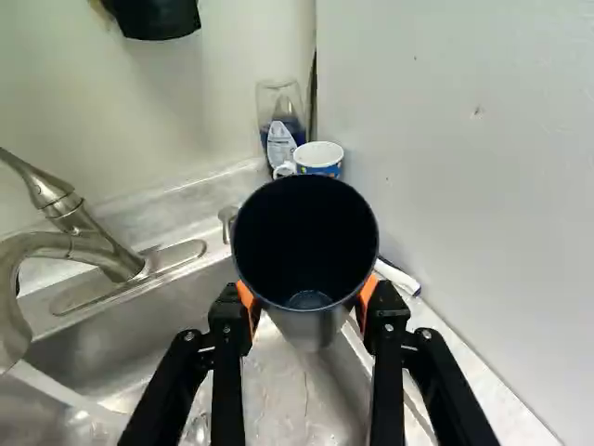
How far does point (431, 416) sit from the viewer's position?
10.3 cm

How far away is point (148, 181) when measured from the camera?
1.375ft

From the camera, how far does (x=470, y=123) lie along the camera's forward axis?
8.03 inches

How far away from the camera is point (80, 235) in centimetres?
29.2

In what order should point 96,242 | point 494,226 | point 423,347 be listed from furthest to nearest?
1. point 96,242
2. point 494,226
3. point 423,347

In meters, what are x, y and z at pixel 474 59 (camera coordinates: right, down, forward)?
(0.145, -0.148, 0.184)

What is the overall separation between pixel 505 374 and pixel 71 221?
0.586 metres

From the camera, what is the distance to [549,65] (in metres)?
0.146

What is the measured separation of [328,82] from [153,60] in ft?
0.874

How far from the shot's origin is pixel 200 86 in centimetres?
36.8

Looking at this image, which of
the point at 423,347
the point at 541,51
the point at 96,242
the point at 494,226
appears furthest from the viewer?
the point at 96,242

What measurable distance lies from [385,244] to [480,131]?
219mm

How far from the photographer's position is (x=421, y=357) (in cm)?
11.2

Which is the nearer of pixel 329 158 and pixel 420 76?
pixel 420 76

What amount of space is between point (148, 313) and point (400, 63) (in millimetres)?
544

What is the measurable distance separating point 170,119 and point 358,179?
34.0 cm

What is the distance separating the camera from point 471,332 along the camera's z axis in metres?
0.288

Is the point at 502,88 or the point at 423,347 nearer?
the point at 423,347

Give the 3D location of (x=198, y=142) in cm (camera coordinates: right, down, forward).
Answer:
(-20.5, -17.2, 42.1)

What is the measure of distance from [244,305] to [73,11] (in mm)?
419

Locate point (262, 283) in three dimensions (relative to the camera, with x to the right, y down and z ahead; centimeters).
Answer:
(-3.4, 4.0, 17.4)

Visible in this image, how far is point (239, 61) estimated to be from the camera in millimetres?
371

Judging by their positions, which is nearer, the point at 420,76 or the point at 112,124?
the point at 420,76
